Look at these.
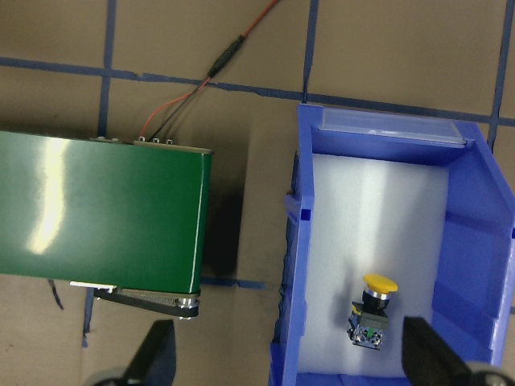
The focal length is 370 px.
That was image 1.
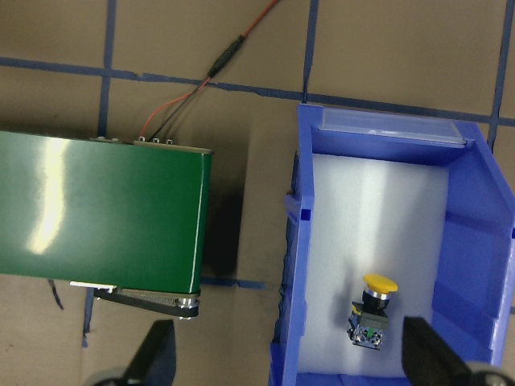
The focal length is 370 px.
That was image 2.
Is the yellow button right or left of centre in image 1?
right
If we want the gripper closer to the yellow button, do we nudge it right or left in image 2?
right
